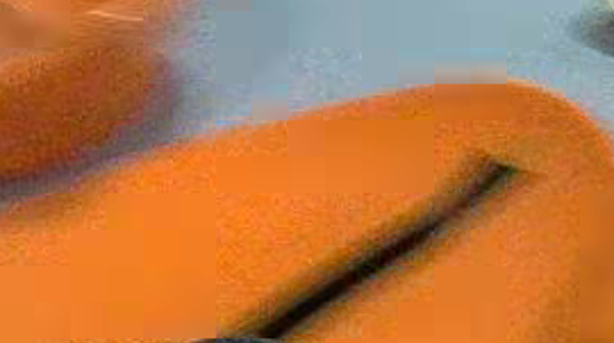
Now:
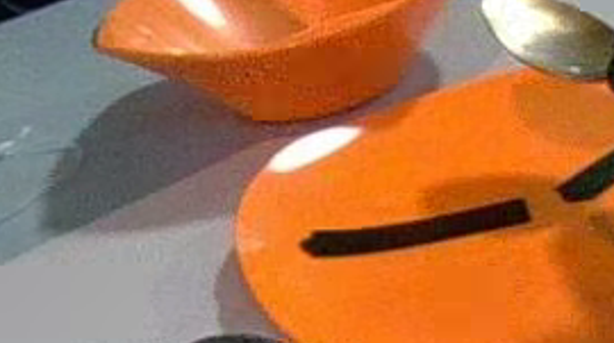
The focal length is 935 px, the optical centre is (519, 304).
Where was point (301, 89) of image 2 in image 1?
out of view
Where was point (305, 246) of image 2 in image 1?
out of view
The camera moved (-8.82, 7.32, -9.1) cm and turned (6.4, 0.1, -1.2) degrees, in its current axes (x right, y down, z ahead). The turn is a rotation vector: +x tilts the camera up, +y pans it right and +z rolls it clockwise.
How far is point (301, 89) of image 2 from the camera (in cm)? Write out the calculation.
In image 1: out of view, so can't triangulate
Depth ≈ 39.8 cm
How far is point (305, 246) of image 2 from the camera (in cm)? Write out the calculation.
In image 1: out of view, so can't triangulate
Depth ≈ 32.3 cm
